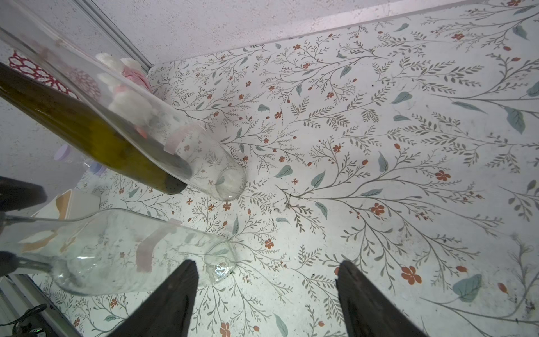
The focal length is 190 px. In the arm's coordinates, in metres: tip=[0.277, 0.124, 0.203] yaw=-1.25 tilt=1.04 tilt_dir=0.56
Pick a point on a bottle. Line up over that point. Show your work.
Bottle: pixel (62, 114)
Spot straight below the gripper: (322, 279)
Error right in the picture ~ -0.275 m
Error up in the picture ~ 0.168 m
Picture right, in the arm's axes = (cos(yaw), sin(yaw)) = (cos(-1.25), sin(-1.25)) = (0.315, -0.949)
Picture up, in the arm's axes = (-sin(yaw), cos(yaw)) = (0.949, 0.315)
Move = error right * picture right + error up * picture up = -0.275 * (0.315, -0.949) + 0.168 * (0.949, 0.315) = (0.073, 0.314) m
Goal = tip + move = (0.277, 0.124) + (0.073, 0.314) = (0.350, 0.438) m
Length of the move = sqrt(0.073**2 + 0.314**2) = 0.322 m
Lined up already (within 0.02 m)? 0.322 >= 0.02, so no
